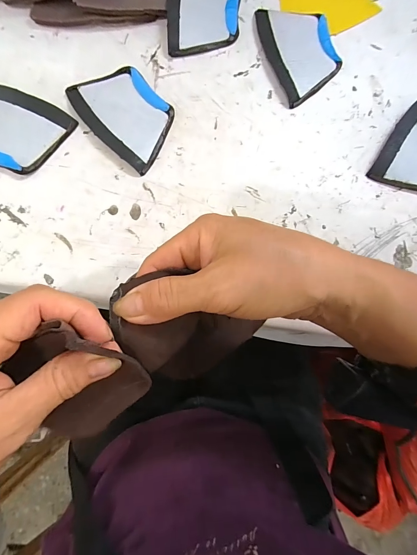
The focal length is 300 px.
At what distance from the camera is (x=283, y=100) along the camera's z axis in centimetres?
29.1

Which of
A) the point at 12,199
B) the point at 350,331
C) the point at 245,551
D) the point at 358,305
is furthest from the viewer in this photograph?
the point at 12,199

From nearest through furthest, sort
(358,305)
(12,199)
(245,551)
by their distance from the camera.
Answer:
(358,305) → (245,551) → (12,199)

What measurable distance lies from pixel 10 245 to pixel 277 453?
0.34 m

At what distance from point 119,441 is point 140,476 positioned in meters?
0.06

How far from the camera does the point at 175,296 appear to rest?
0.15m

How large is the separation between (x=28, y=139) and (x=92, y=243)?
0.11m

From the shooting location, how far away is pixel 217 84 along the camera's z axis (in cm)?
29.2

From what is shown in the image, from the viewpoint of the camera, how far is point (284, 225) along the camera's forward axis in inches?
11.09

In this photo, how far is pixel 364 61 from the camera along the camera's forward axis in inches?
11.66

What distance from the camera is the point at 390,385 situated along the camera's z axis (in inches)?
7.69

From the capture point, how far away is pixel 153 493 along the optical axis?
0.990 ft

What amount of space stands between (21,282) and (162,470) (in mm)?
235

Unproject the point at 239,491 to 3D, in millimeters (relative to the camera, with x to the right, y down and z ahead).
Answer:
(29, 202, 286)

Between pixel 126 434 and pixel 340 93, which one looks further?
pixel 126 434

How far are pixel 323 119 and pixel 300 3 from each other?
0.420 feet

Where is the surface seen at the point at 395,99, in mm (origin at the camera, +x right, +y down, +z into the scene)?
(195, -186, 295)

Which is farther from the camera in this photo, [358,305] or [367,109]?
[367,109]

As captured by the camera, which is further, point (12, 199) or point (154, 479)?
point (154, 479)

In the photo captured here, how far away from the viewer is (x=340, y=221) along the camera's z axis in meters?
0.28

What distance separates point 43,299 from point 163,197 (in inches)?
6.61

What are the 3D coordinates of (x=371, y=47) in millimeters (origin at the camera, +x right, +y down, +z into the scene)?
(172, -244, 299)

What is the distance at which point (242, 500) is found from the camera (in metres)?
0.28
